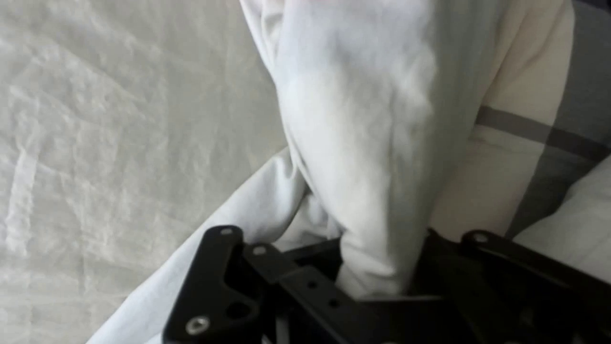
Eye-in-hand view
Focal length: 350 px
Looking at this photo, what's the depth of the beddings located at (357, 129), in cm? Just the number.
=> 10.9
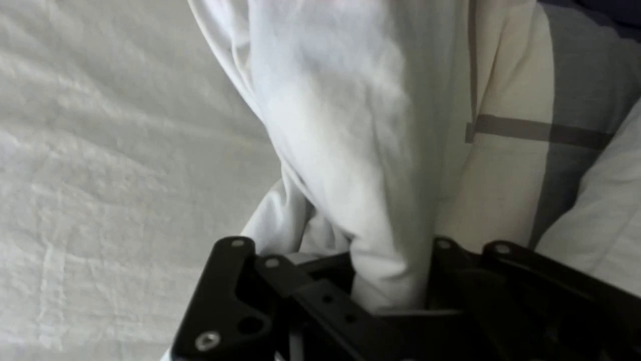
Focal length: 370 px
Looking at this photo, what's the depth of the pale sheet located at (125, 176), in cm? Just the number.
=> 13.9
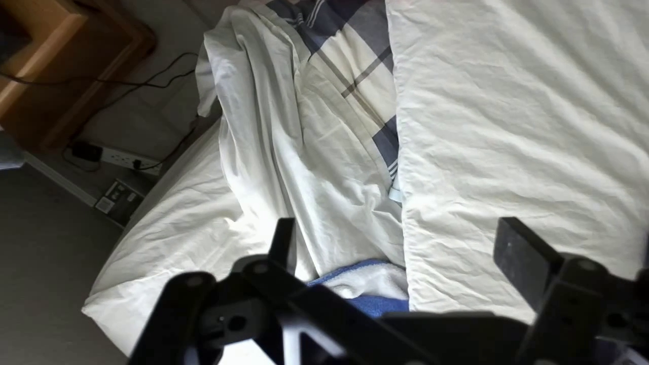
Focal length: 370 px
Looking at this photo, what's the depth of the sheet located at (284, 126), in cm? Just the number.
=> 54.3
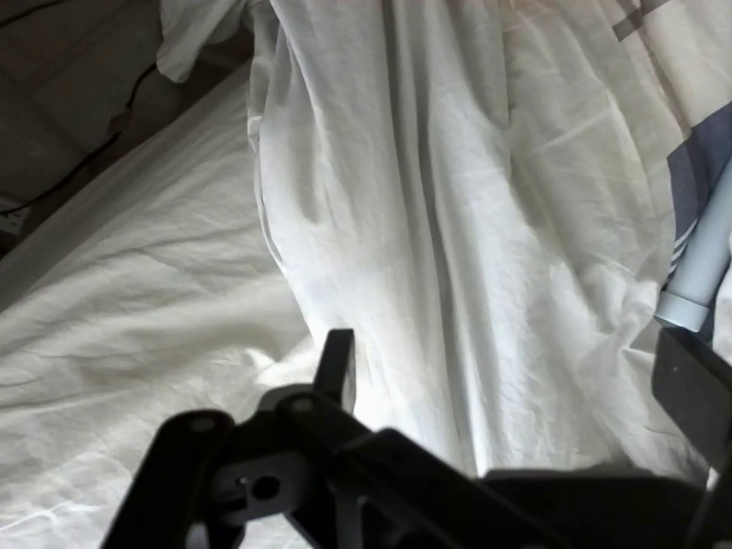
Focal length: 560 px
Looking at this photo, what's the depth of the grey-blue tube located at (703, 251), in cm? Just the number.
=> 35.2
